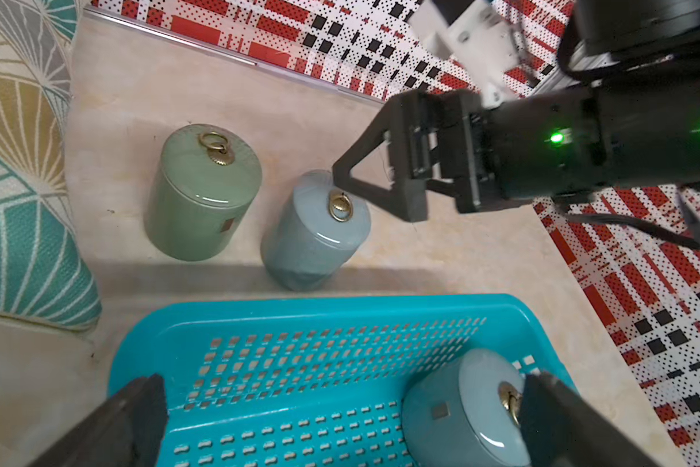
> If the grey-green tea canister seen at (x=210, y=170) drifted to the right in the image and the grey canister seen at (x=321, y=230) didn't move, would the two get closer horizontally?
Yes.
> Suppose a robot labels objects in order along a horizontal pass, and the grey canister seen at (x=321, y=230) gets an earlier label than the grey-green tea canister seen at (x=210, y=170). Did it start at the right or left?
Right.
